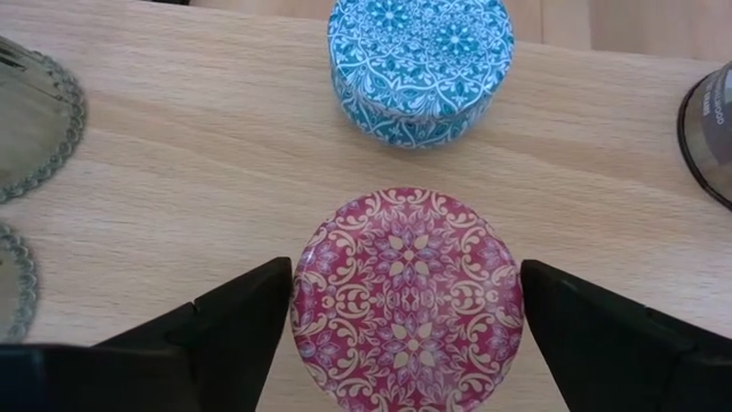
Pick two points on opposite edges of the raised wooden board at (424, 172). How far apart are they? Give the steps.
Real size ≈ 25.6 cm
Edges: (61, 172), (687, 172)
Apparent size = 687 - 61 = 626 px
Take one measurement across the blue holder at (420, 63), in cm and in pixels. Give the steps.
Real size ≈ 5.8 cm
Edges: (331, 73), (507, 73)
Apparent size = 507 - 331 = 176 px
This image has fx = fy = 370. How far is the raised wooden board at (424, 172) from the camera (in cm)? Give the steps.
Distance = focal length · real size / apparent size = 370 · 25.6 / 626 = 15.1 cm
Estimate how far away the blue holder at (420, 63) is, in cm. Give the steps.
Distance = focal length · real size / apparent size = 370 · 5.8 / 176 = 12.2 cm
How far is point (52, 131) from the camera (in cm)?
14.0
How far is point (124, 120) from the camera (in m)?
0.152
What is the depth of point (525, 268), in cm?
10.3
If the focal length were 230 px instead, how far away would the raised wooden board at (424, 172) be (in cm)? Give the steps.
Distance = focal length · real size / apparent size = 230 · 25.6 / 626 = 9.4 cm
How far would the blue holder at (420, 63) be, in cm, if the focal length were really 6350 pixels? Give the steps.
Distance = focal length · real size / apparent size = 6350 · 5.8 / 176 = 209.3 cm
